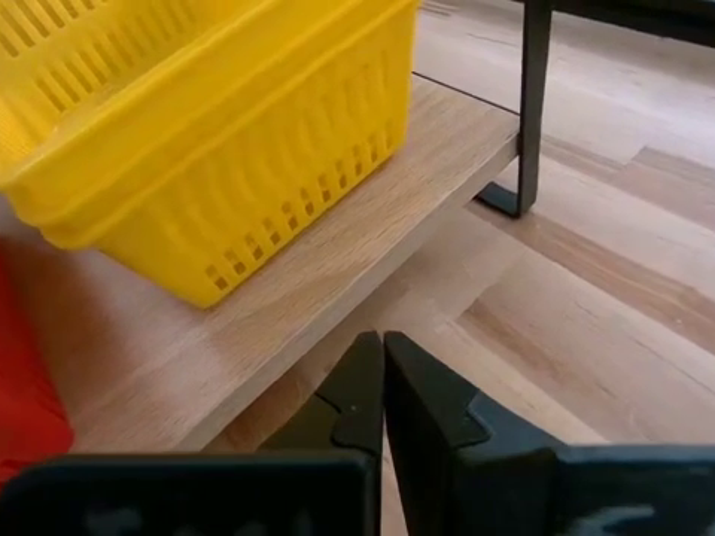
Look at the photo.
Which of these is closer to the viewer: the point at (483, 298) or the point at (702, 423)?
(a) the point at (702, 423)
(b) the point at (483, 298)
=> (a)
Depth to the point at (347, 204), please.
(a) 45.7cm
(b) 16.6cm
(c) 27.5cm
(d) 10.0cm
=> (b)
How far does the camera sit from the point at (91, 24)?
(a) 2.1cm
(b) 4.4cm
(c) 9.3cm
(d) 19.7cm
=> (d)
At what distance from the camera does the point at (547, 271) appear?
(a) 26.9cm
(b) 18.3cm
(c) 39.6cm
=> (b)
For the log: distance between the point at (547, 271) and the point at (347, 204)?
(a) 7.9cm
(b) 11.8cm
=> (a)
